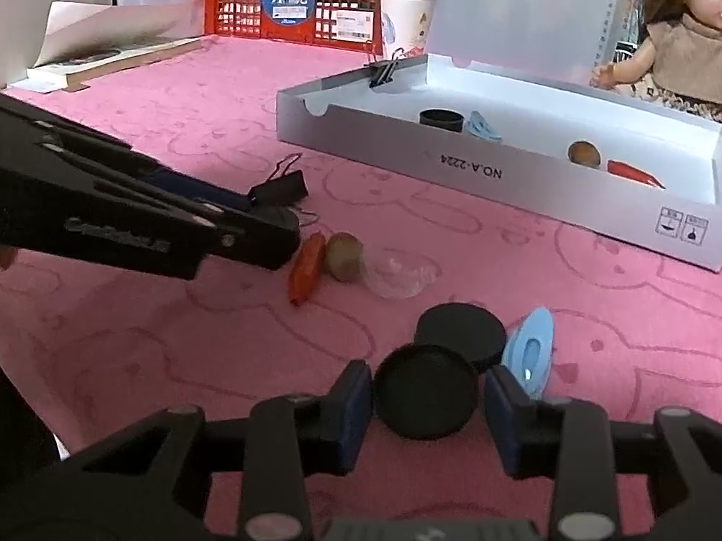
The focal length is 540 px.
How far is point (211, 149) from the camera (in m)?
0.343
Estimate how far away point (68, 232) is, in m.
0.117
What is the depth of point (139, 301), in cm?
20.1
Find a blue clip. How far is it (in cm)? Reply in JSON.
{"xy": [530, 353], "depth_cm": 18.4}
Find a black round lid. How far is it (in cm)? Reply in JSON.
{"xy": [424, 390], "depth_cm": 15.2}
